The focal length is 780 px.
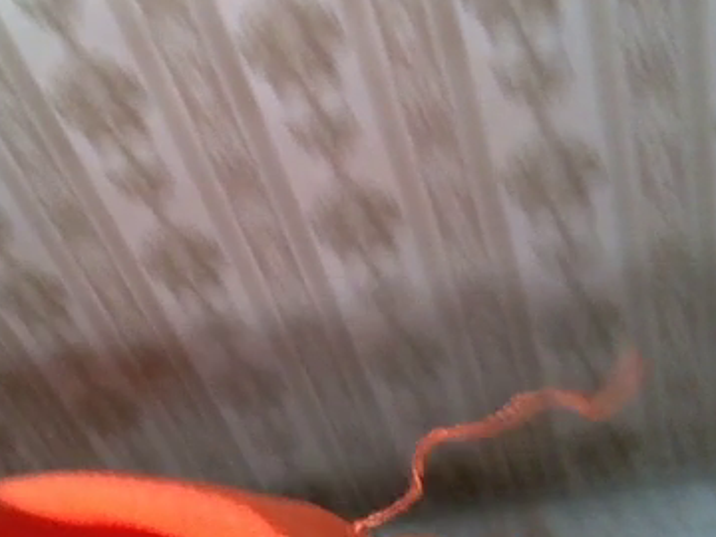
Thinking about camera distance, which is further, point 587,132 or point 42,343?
point 42,343

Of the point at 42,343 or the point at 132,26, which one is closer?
the point at 132,26

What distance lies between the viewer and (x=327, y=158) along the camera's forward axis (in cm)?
54.5

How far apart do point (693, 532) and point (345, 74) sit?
0.44 meters

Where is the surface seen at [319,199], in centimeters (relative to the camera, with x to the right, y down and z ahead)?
(-2.8, -4.9, 56.3)

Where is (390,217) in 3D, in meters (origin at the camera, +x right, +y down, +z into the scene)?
(0.024, -0.036, 0.566)

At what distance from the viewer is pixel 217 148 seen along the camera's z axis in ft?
1.80

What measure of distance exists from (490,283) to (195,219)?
226 mm

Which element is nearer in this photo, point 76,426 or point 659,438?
point 659,438

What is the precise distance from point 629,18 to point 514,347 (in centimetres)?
26.2

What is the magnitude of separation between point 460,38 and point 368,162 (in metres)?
0.10

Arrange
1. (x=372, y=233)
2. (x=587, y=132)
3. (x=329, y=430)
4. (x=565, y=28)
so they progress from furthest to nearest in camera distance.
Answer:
(x=329, y=430), (x=372, y=233), (x=587, y=132), (x=565, y=28)

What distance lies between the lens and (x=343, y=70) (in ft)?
1.67

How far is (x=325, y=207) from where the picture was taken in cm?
56.7

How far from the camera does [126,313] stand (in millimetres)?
639

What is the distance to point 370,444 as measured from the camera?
2.281 ft

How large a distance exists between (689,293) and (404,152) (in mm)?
240

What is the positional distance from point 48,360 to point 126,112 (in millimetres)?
260

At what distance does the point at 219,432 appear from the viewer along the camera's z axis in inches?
27.78

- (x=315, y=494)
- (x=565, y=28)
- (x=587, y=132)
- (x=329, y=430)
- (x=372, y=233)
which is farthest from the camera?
(x=315, y=494)

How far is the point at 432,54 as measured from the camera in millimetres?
498

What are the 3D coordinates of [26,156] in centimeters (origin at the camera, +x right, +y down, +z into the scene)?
(-24.1, -8.1, 56.6)

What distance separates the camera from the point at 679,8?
1.540 ft
